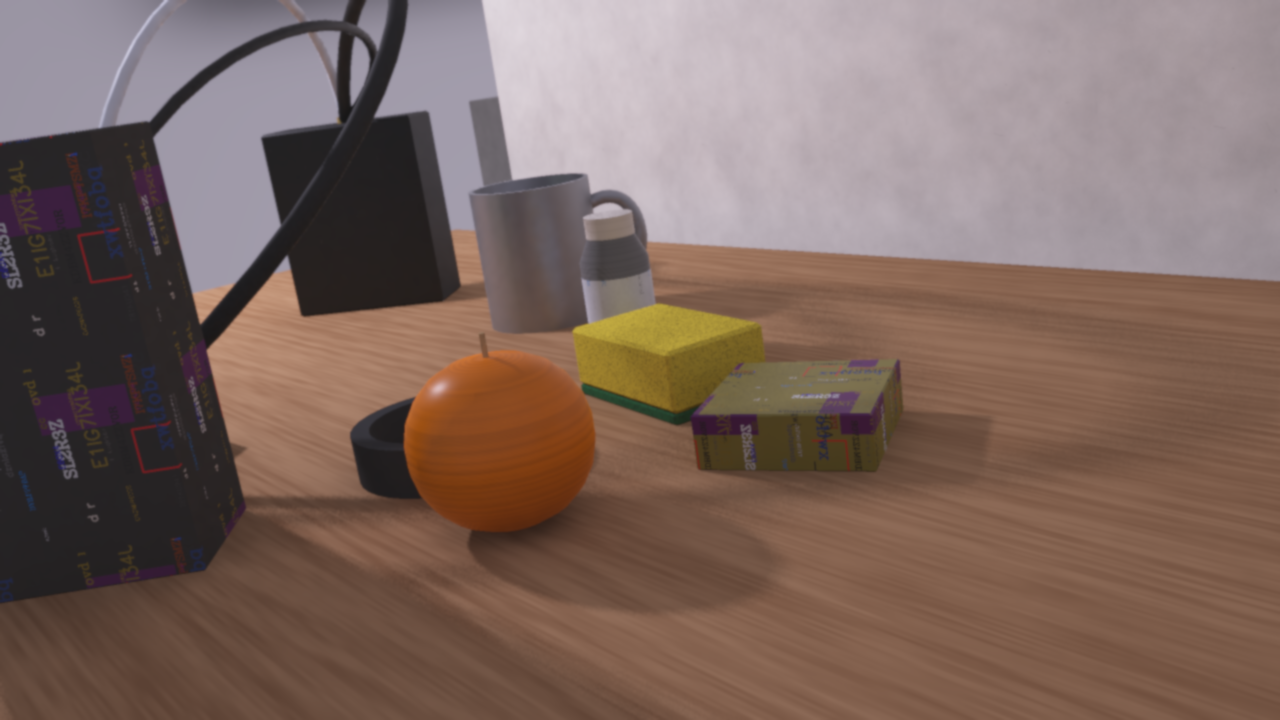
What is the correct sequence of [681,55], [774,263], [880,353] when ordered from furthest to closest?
1. [681,55]
2. [774,263]
3. [880,353]

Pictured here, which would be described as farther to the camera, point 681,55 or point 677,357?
point 681,55

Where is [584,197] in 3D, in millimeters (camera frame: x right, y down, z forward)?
(-39, -115, 802)

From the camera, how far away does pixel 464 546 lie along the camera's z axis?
0.461 metres

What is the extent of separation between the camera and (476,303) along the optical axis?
0.931 m

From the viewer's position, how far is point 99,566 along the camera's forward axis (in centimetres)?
46.9

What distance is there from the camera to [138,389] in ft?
1.481

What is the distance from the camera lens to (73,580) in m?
0.470

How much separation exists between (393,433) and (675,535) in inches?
7.82

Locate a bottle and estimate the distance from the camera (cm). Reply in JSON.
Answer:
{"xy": [614, 266], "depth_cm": 67.5}

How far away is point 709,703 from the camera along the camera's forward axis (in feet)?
1.080

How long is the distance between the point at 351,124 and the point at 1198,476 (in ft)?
1.384

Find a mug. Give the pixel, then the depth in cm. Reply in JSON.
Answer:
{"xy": [538, 248], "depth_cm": 78.5}

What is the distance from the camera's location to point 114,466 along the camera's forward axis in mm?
459

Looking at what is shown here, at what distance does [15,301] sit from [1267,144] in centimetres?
73.5

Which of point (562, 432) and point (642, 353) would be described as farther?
point (642, 353)

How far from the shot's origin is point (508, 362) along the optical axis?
0.453 metres

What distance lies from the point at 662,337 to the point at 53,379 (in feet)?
0.923

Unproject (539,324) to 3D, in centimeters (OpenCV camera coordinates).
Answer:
(-7.1, -2.5, 80.0)
